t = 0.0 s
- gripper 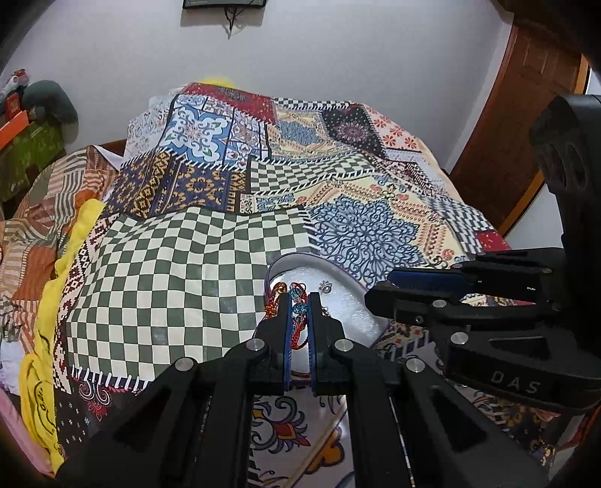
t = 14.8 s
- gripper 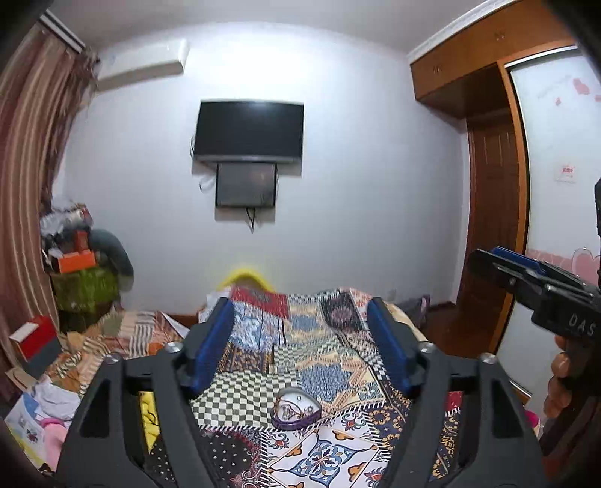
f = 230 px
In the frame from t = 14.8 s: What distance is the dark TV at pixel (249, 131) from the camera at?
54 inches
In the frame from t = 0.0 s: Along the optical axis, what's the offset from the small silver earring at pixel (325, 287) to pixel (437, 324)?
-4 inches
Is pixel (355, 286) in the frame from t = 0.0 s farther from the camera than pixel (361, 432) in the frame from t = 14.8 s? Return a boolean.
False
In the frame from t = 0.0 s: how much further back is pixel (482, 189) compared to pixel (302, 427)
53 inches
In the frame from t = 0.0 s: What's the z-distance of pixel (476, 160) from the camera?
59 inches
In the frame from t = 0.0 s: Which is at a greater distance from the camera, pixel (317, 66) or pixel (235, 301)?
Pixel (317, 66)
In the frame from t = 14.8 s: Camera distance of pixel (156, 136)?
51 inches
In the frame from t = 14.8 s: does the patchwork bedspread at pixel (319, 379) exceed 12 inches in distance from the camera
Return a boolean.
True
